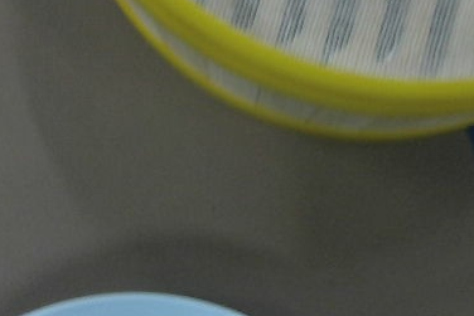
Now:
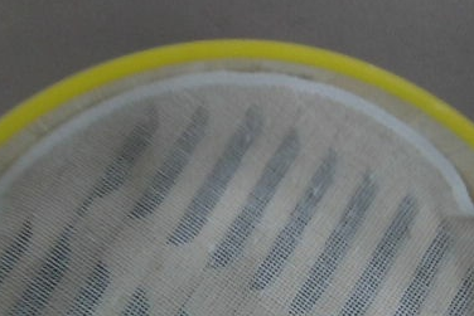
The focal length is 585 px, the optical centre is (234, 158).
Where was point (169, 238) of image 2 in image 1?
out of view
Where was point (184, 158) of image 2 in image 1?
out of view
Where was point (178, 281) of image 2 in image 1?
out of view
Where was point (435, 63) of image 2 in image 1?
out of view
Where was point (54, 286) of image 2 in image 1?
out of view
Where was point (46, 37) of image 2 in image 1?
out of view
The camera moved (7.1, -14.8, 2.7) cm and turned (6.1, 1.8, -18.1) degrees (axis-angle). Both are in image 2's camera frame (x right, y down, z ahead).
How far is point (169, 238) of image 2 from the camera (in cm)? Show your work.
In image 1: out of view, so can't triangulate
Depth: about 20.1 cm
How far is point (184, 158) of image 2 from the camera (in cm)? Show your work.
In image 1: out of view, so can't triangulate
Depth: about 20.5 cm
